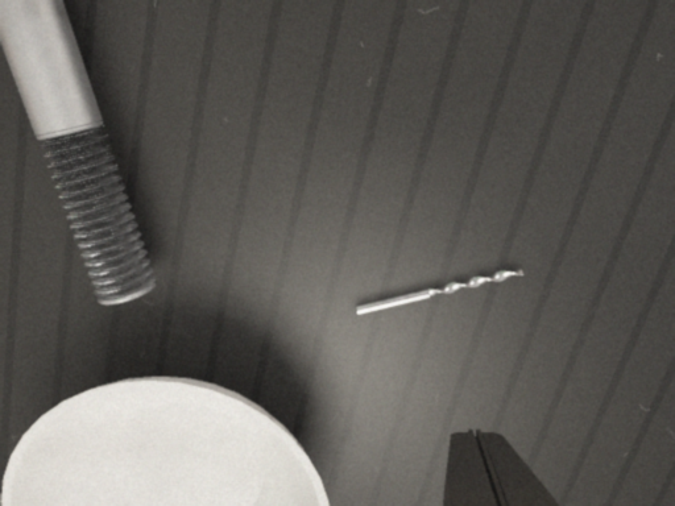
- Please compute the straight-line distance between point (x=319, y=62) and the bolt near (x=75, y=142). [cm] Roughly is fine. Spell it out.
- eight centimetres
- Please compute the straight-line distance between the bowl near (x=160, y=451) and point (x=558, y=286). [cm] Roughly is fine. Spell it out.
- sixteen centimetres
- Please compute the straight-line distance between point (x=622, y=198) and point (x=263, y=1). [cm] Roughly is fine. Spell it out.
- thirteen centimetres
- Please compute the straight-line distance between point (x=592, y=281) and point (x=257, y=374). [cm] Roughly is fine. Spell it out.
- thirteen centimetres
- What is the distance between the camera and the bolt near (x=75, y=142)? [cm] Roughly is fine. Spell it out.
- eighteen centimetres
